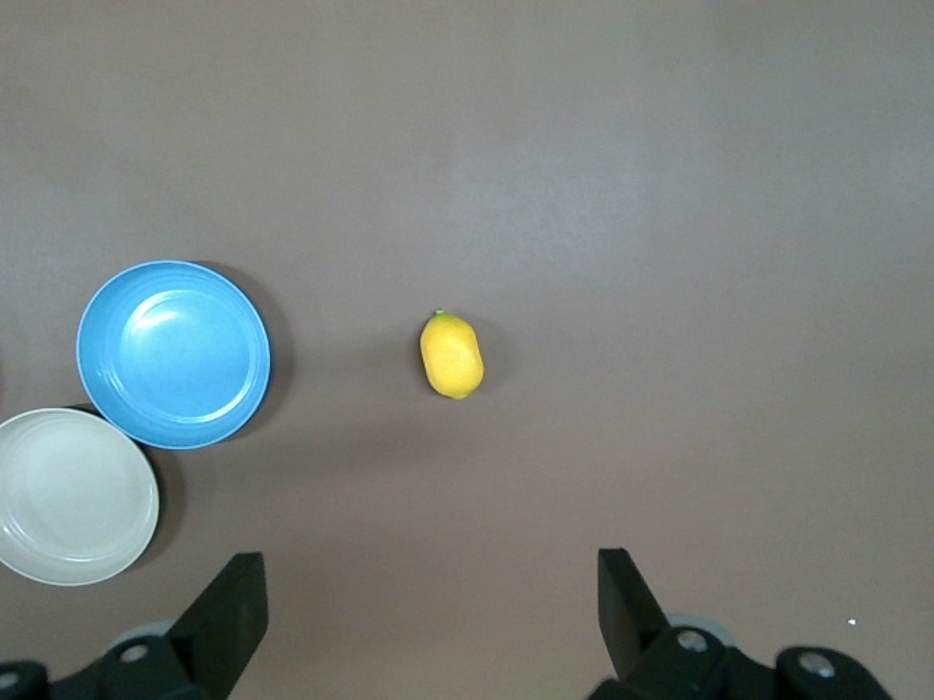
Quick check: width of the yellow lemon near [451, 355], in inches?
It's about 2.3 inches across.
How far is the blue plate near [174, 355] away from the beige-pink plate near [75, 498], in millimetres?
Approximately 197 millimetres.
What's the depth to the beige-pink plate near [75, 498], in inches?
Around 24.2 inches.
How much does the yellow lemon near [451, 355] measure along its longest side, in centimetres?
About 9.4 centimetres, I think.
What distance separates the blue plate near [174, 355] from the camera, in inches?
The blue plate near [174, 355] sits about 23.7 inches away.
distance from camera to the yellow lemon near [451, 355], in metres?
Roughly 0.554 metres.
